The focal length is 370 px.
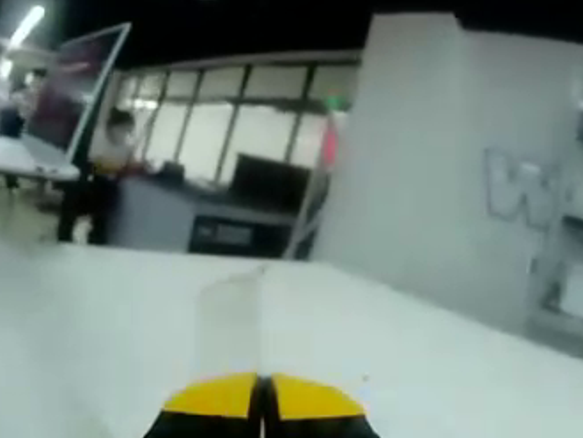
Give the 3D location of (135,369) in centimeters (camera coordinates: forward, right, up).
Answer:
(30.4, -14.0, -14.2)

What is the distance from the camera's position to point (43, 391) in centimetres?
21.8

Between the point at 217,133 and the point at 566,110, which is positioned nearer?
the point at 566,110

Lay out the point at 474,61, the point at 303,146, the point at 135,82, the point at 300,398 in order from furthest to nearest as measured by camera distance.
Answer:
1. the point at 135,82
2. the point at 303,146
3. the point at 474,61
4. the point at 300,398

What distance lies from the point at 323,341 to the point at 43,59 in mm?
5403

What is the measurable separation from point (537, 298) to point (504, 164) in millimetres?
1124

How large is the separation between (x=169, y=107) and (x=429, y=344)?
17.048ft

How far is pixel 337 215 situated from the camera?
11.057ft

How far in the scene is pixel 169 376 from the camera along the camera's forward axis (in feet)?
1.037

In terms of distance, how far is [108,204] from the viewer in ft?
8.382

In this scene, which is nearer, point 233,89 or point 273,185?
point 273,185

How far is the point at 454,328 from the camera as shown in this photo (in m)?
0.795

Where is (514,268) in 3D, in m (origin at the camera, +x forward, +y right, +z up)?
(2.546, 1.756, -0.404)

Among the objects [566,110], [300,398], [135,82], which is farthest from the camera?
[135,82]

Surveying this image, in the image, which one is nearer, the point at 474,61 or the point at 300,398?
the point at 300,398

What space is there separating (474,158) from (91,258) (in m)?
3.027

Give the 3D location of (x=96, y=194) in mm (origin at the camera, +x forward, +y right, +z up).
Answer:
(2627, -1510, 182)

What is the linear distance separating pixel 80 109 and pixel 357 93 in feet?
10.512

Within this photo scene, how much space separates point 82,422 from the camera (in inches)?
8.19

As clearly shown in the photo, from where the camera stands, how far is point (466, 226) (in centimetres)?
286.9

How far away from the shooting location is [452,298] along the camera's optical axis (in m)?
2.825

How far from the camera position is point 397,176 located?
10.460ft

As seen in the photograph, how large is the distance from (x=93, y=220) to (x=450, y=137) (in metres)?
3.023
